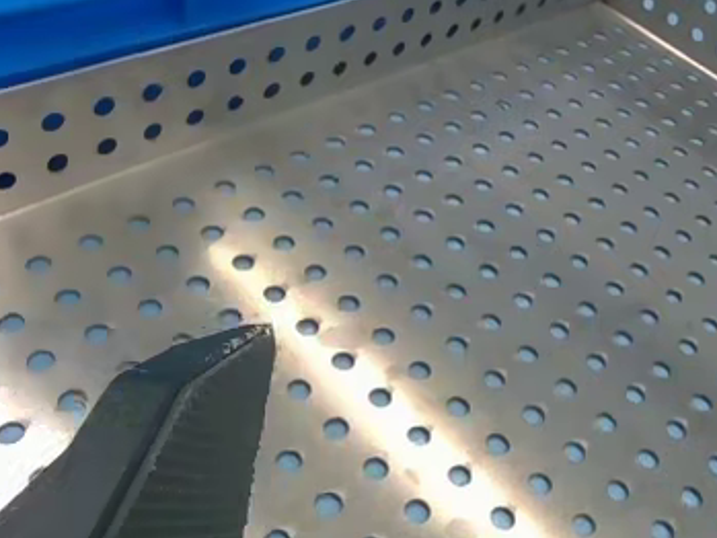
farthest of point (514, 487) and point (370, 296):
point (370, 296)
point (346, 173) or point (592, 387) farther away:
point (346, 173)
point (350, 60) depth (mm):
326
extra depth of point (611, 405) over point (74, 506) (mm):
177
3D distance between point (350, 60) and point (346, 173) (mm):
55
